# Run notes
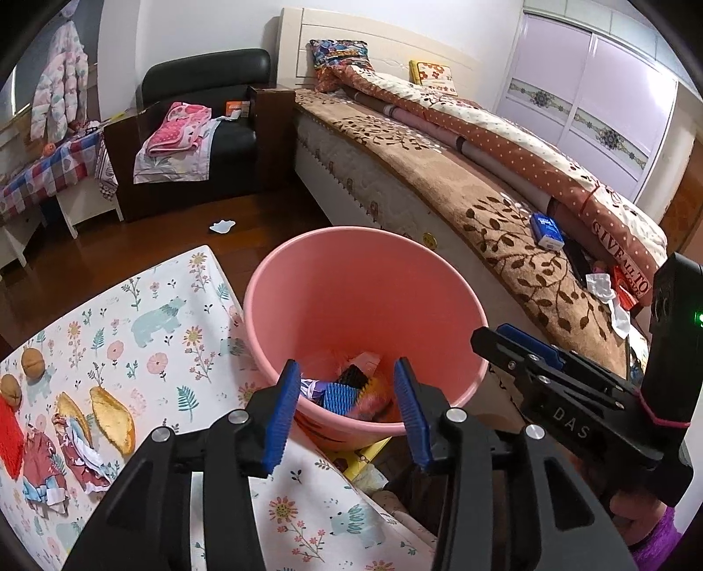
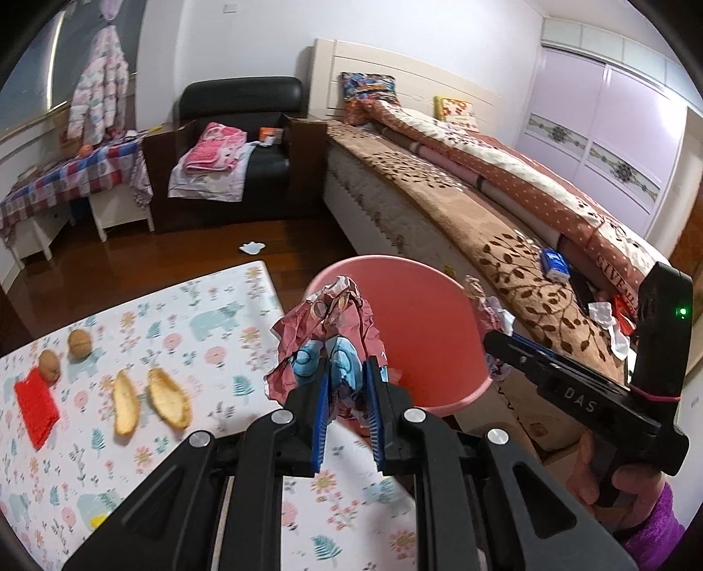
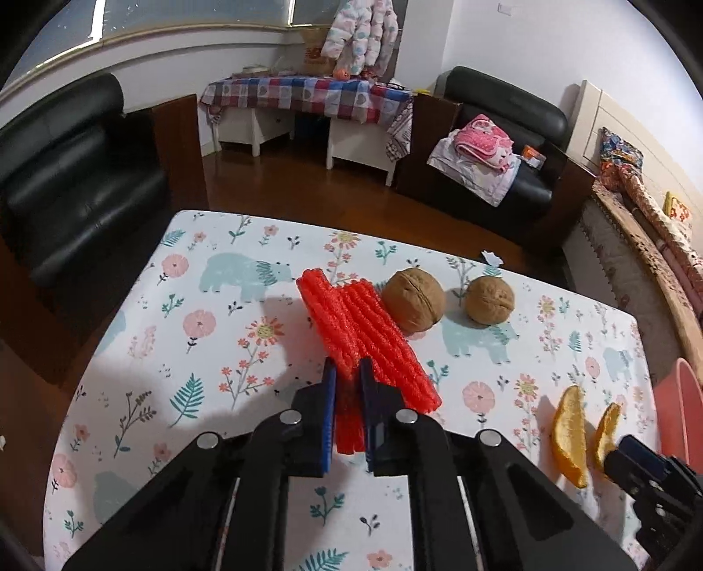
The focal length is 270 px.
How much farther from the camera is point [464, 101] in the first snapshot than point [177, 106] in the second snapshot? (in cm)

32.6 centimetres

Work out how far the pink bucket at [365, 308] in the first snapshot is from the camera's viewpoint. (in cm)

36.2 centimetres

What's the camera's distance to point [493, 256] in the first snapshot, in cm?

39.9 centimetres

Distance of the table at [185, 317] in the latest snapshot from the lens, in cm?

14.8 centimetres

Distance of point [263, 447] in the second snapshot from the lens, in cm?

6.5 centimetres

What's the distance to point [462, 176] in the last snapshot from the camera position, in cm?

101.8 centimetres

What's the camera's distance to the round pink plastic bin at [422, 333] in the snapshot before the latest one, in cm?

39.5 centimetres

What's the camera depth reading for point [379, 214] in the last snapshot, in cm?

116.4 centimetres

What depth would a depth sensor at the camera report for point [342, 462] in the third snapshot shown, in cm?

11.1 centimetres

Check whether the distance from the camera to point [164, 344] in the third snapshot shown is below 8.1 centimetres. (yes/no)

No

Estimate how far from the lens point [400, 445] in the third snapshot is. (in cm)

7.0 centimetres

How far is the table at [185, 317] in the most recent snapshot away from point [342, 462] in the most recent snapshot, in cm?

12.5 centimetres

